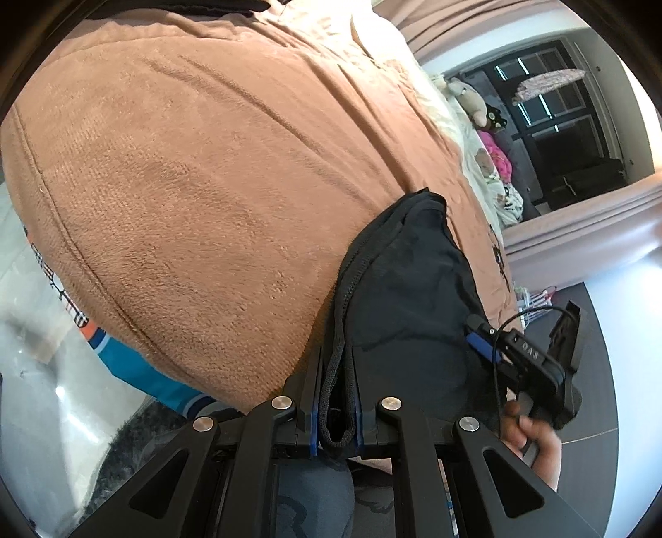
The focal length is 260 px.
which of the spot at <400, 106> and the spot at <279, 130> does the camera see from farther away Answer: The spot at <400, 106>.
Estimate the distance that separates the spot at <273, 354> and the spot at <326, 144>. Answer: 18.2 cm.
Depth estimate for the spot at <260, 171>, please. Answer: 14.1 cm.
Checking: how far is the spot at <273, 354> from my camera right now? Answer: 11.9 cm.
